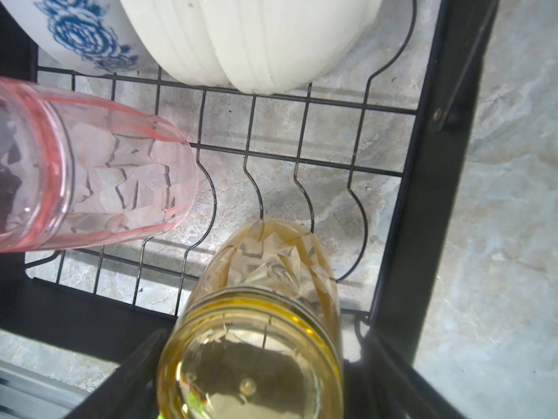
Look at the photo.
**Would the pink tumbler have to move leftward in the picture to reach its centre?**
no

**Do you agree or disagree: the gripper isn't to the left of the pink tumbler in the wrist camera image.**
agree

